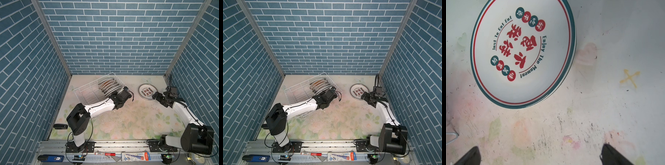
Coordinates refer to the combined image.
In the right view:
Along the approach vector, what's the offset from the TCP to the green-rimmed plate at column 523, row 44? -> 16.4 cm
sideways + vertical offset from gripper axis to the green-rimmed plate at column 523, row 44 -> 2.6 cm to the left / 4.3 cm up
